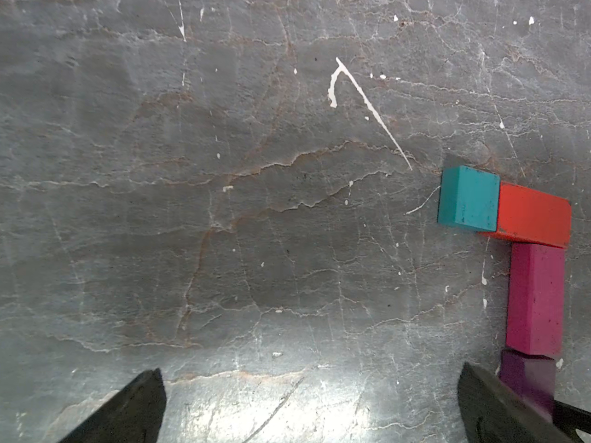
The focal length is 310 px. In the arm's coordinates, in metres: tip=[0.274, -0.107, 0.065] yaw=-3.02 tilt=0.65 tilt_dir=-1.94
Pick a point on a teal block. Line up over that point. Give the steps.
Teal block: pixel (471, 188)
Going straight down, the gripper lands at: (273, 341)
Error right in the picture ≈ 0.105 m
Error up in the picture ≈ 0.072 m
Picture right, in the arm's axes = (cos(yaw), sin(yaw)) = (cos(-3.02), sin(-3.02)) = (-0.993, -0.121)
Picture up, in the arm's axes = (-sin(yaw), cos(yaw)) = (0.121, -0.993)
Move = error right × picture right + error up × picture up = 0.105 × (-0.993, -0.121) + 0.072 × (0.121, -0.993) = (-0.096, -0.084) m
Target = tip + move = (0.274, -0.107) + (-0.096, -0.084) = (0.178, -0.191) m
Length of the move = √((-0.096)² + (-0.084)²) = 0.128 m
Lined up to begin with (within 0.02 m)? 0.128 ≥ 0.02, so no
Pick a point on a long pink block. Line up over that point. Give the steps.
Long pink block: pixel (535, 309)
Going straight down, the gripper lands at: (273, 341)
Error right in the picture ≈ 0.153 m
Error up in the picture ≈ 0.007 m
Picture right, in the arm's axes = (cos(yaw), sin(yaw)) = (cos(-3.02), sin(-3.02)) = (-0.993, -0.121)
Picture up, in the arm's axes = (-sin(yaw), cos(yaw)) = (0.121, -0.993)
Move = error right × picture right + error up × picture up = 0.153 × (-0.993, -0.121) + 0.007 × (0.121, -0.993) = (-0.151, -0.025) m
Target = tip + move = (0.274, -0.107) + (-0.151, -0.025) = (0.123, -0.132) m
Length of the move = √((-0.151)² + (-0.025)²) = 0.153 m
Lined up to begin with (within 0.02 m)? 0.153 ≥ 0.02, so no
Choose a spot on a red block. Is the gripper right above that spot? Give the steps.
Red block: pixel (532, 213)
Going straight down, the gripper lands at: (273, 341)
Error right in the picture ≈ 0.150 m
Error up in the picture ≈ 0.060 m
Picture right, in the arm's axes = (cos(yaw), sin(yaw)) = (cos(-3.02), sin(-3.02)) = (-0.993, -0.121)
Picture up, in the arm's axes = (-sin(yaw), cos(yaw)) = (0.121, -0.993)
Move = error right × picture right + error up × picture up = 0.150 × (-0.993, -0.121) + 0.060 × (0.121, -0.993) = (-0.142, -0.078) m
Target = tip + move = (0.274, -0.107) + (-0.142, -0.078) = (0.132, -0.185) m
Length of the move = √((-0.142)² + (-0.078)²) = 0.162 m
Lined up (within 0.02 m)? 0.162 ≥ 0.02, so no
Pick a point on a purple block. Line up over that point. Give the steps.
Purple block: pixel (526, 372)
Going straight down, the gripper lands at: (273, 341)
Error right in the picture ≈ 0.147 m
Error up in the picture ≈ -0.027 m
Picture right, in the arm's axes = (cos(yaw), sin(yaw)) = (cos(-3.02), sin(-3.02)) = (-0.993, -0.121)
Picture up, in the arm's axes = (-sin(yaw), cos(yaw)) = (0.121, -0.993)
Move = error right × picture right + error up × picture up = 0.147 × (-0.993, -0.121) + (-0.027) × (0.121, -0.993) = (-0.149, 0.009) m
Target = tip + move = (0.274, -0.107) + (-0.149, 0.009) = (0.125, -0.098) m
Length of the move = √((-0.149)² + 0.009²) = 0.149 m
Lined up to begin with (within 0.02 m)? 0.149 ≥ 0.02, so no
